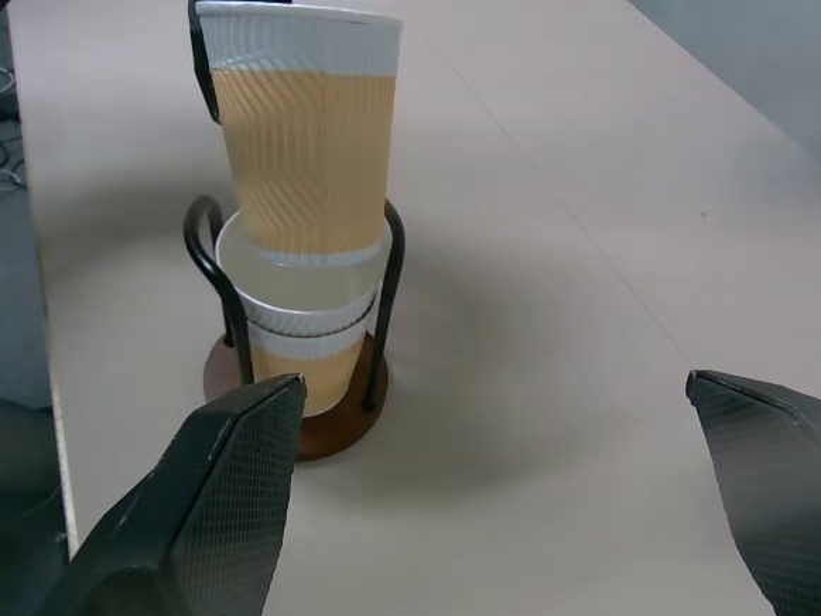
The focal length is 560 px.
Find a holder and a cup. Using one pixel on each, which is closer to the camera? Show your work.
Holder: at (344, 424), depth ≈ 31.8 cm
Cup: at (303, 74), depth ≈ 16.7 cm
Depths: 16.7 < 31.8
Closer to the camera: cup
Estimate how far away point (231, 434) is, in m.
0.072
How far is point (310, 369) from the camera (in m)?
0.260
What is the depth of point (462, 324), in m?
0.392
